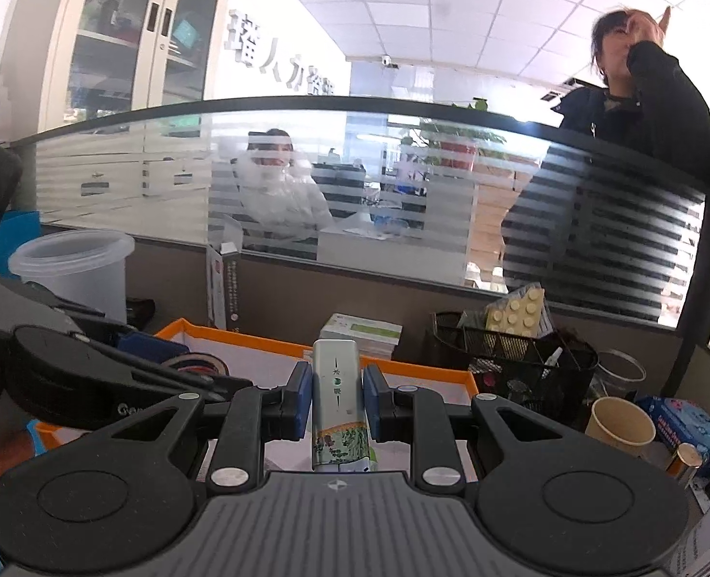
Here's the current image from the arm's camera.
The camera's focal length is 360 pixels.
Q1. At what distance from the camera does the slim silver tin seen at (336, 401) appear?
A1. about 11.9 cm

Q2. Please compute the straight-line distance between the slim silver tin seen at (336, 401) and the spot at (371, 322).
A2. about 34.6 cm

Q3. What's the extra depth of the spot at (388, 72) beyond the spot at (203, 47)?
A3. about 302.5 cm

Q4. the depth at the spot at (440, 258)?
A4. about 43.7 cm

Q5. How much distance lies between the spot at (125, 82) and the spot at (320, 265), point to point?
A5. about 96.6 cm

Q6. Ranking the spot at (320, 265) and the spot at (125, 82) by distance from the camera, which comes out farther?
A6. the spot at (125, 82)

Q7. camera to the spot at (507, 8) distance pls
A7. about 215.2 cm

